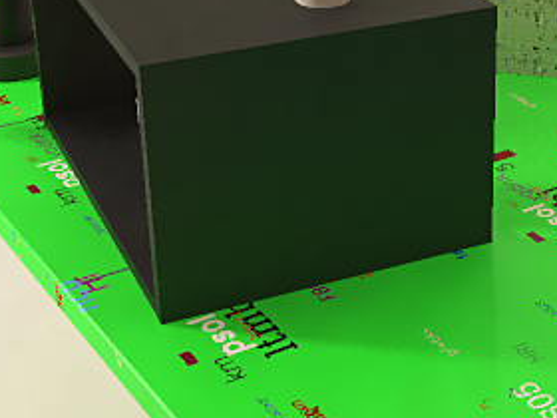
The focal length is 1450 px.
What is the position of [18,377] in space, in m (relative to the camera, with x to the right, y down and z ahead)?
(-0.426, 0.278, 2.555)

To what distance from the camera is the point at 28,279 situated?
2.835m

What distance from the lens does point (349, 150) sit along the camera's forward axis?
1210mm

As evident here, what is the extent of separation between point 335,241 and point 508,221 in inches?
7.48

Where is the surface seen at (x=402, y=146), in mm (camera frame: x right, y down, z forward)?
(104, -52, 1227)

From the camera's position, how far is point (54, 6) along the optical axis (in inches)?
59.38

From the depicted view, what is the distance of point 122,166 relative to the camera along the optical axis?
1.447 metres

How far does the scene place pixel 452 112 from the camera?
4.035 ft

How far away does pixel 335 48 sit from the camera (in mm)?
1163

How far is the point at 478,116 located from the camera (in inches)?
48.86

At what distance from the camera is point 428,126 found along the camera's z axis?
4.027 feet

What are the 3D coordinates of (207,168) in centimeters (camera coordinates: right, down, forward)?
(-5.5, -3.3, 117.0)

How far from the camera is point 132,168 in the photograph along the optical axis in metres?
1.443
